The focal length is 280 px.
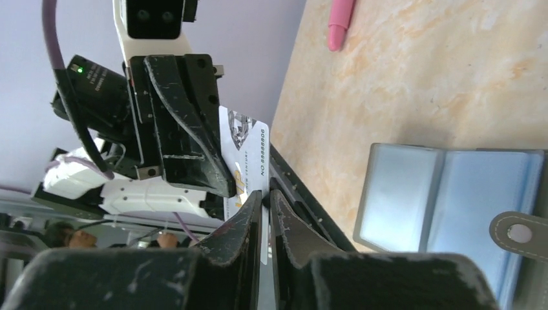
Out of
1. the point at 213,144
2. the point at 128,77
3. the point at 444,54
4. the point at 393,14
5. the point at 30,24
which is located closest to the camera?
the point at 213,144

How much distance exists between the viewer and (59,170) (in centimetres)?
42.3

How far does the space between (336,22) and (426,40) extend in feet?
0.625

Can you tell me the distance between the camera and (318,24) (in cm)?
57.4

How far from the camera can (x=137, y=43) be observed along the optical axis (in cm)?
21.6

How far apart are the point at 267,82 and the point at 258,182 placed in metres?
0.678

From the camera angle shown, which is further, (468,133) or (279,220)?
(468,133)

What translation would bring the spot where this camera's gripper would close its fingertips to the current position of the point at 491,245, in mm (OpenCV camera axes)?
(137, 34, 20)

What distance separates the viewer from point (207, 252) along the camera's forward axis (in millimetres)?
71

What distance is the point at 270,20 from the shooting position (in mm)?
740

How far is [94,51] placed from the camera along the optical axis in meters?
0.666

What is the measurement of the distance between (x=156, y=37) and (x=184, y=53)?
24 mm

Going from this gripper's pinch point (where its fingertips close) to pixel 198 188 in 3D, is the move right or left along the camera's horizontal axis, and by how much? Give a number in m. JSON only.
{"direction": "left", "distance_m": 0.051}

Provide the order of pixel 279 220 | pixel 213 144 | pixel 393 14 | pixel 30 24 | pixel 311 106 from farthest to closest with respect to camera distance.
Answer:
pixel 30 24 > pixel 311 106 > pixel 393 14 > pixel 213 144 > pixel 279 220

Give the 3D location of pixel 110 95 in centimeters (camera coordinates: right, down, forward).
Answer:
(-15.5, -5.8, 26.1)

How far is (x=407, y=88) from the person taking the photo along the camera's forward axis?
0.954ft

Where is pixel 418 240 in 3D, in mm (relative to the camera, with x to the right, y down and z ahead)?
(117, 68, 226)

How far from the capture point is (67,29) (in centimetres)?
64.1

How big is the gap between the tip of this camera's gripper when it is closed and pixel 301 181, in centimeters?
37.0

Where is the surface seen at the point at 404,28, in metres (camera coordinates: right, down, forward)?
(0.148, -0.146, 0.315)

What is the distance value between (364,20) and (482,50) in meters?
0.216

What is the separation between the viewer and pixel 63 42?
2.120 ft

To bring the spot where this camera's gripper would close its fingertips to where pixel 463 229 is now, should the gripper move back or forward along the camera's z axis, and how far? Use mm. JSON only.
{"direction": "forward", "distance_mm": 44}

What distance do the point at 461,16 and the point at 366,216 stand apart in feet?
0.648

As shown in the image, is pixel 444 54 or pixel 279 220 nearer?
pixel 279 220

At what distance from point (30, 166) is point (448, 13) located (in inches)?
34.62

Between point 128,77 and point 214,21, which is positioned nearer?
point 128,77
